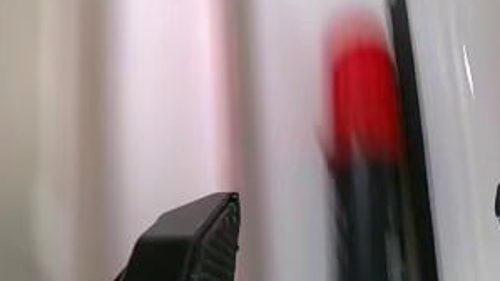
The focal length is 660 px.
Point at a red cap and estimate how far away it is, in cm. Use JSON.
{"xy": [363, 67], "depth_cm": 15.9}
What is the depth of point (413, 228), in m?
0.159
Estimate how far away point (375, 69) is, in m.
0.159
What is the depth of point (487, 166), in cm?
15.2
